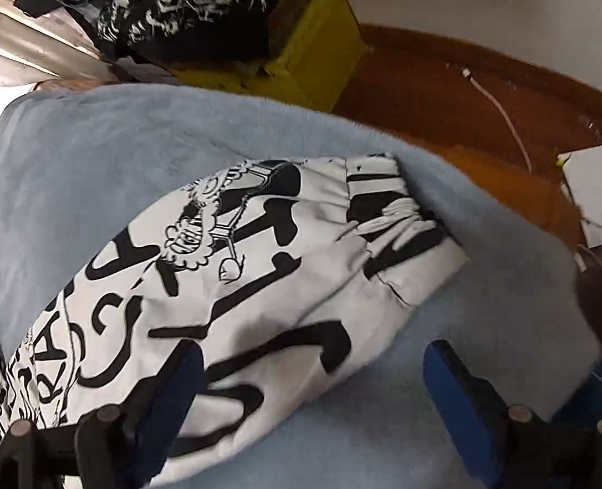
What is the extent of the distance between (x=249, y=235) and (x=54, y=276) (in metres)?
0.30

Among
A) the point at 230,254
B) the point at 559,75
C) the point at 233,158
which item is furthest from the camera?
the point at 559,75

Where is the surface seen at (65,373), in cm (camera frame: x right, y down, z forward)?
(-25.3, 13.5, 27.8)

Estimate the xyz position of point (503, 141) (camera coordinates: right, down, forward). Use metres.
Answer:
(0.458, -0.238, 0.648)

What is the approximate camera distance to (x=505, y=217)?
0.16 metres

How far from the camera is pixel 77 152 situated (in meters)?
0.35

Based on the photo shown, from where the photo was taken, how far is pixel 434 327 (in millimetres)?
148

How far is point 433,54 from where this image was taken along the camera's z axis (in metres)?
0.73

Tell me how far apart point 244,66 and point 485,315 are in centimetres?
70.6

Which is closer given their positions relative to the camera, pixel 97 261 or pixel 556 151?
pixel 97 261

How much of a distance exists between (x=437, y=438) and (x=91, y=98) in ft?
1.87

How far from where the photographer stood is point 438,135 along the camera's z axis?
0.72 meters

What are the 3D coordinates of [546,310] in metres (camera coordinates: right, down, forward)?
(0.119, 0.031, 0.131)

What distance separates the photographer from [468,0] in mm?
507

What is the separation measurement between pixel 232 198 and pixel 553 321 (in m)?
0.19

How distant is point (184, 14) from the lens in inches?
18.41

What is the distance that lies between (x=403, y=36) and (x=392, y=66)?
95mm

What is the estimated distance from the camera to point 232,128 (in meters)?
0.27

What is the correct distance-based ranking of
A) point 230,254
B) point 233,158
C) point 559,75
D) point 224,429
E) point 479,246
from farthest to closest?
point 559,75 > point 233,158 > point 230,254 > point 479,246 > point 224,429

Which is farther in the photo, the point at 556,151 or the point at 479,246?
the point at 556,151

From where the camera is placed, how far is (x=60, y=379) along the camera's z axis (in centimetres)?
28.0

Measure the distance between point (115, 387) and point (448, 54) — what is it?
3.012 ft

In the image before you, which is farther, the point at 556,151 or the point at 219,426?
the point at 556,151
